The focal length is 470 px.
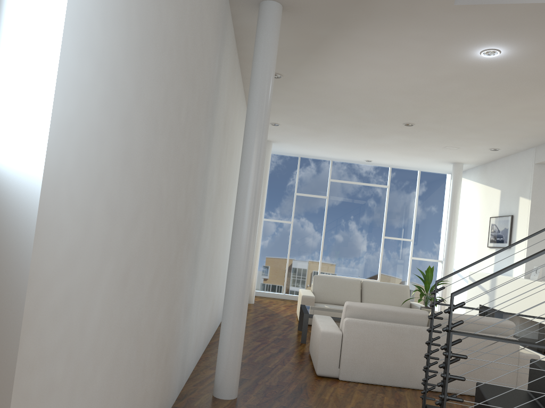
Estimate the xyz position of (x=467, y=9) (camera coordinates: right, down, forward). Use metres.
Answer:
(1.12, -1.19, 2.71)

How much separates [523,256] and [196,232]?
14.6 ft

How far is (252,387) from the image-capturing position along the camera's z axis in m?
3.04

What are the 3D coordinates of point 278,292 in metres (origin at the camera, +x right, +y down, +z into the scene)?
(0.10, 1.28, 7.90)

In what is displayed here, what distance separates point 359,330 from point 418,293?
4.88m

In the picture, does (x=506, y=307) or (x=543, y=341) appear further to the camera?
(x=506, y=307)

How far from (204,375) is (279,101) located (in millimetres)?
2937

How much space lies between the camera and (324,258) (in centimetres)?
794

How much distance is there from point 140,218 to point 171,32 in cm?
66

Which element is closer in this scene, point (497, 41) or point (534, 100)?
point (497, 41)

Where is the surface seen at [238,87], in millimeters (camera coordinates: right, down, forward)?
(-297, -1135, 4146)

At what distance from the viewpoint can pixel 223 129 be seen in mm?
3394

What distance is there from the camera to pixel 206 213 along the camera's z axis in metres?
3.01

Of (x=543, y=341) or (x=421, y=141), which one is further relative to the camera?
(x=421, y=141)

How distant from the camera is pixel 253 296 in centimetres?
687

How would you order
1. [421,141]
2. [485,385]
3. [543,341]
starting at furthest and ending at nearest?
[421,141] > [543,341] > [485,385]

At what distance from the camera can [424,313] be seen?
3.49 m

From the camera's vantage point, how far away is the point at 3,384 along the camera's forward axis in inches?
32.6

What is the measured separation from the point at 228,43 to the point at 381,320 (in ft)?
7.39

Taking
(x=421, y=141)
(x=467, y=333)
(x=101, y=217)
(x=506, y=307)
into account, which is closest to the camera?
(x=101, y=217)

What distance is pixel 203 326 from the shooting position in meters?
3.58

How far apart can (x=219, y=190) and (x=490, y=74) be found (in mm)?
2253

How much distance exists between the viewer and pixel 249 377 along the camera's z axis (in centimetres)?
323
